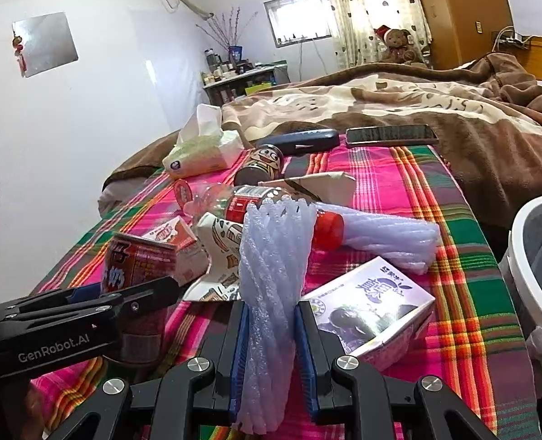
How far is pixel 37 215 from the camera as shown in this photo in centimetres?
102.3

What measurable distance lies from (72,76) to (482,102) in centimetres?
188.0

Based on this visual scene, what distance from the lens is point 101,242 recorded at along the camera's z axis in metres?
0.38

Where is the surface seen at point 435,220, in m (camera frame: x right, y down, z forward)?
(0.155, -0.002, 0.231)

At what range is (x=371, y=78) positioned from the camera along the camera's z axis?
52.24 inches

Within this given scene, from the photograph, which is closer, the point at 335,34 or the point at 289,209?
the point at 289,209

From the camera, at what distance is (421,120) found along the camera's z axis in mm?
589

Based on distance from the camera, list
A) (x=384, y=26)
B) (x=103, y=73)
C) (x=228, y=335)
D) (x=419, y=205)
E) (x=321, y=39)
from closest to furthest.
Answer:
(x=228, y=335) < (x=419, y=205) < (x=103, y=73) < (x=384, y=26) < (x=321, y=39)

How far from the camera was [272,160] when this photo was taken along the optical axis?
355 millimetres

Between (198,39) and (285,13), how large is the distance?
88.1 cm

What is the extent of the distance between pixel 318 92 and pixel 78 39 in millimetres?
1474

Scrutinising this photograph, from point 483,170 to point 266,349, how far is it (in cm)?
63.5

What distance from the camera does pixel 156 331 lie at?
162 millimetres

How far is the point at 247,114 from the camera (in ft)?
3.52

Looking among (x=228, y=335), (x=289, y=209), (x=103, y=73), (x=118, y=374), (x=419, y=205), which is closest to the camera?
(x=228, y=335)

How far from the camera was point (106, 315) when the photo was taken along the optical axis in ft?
0.32

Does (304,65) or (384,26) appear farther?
(304,65)

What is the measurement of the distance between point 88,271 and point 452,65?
2.38 m

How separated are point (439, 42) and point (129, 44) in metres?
2.38

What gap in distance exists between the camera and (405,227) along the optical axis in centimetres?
18.9

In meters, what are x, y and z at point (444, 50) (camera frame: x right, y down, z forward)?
(1.371, -1.385, 1.605)

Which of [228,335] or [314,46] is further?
[314,46]

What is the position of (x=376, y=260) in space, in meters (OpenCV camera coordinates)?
(0.064, 0.024, 0.160)
